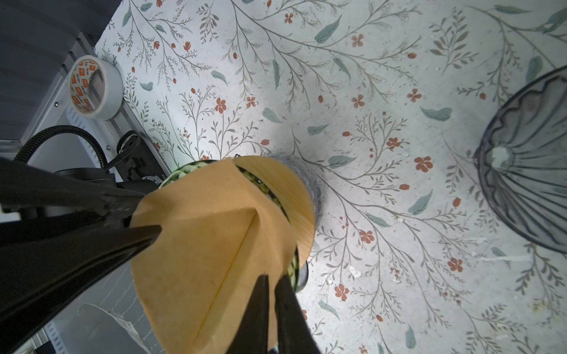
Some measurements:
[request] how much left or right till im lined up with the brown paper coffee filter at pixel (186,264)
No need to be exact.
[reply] Left by 2in.
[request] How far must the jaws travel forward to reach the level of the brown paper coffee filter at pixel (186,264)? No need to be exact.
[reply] 1in.
